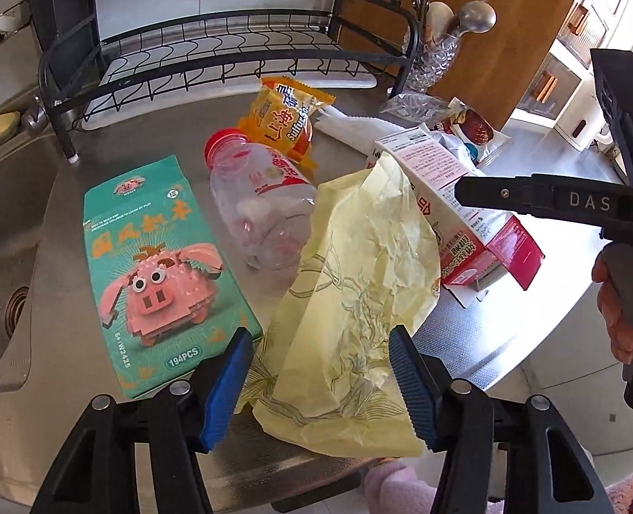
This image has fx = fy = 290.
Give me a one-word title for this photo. Clutter
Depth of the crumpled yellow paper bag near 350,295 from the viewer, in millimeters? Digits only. 121
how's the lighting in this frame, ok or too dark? Bright enough, clearly lit
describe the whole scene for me A metal kitchen counter next to a sink is cluttered with packaging, including a green box with a pink pig on it, a clear plastic bottle with a red cap, crumpled yellow paper and an open red and white carton. A black wire rack stands behind them. Dark gripper jaws with blue pads reach in from the bottom, and a hand is visible at the right edge.
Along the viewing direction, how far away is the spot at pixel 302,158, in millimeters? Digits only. 236
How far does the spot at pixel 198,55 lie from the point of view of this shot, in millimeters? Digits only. 286
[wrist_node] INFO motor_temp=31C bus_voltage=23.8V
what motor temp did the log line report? The log reports a motor temp of 31C.
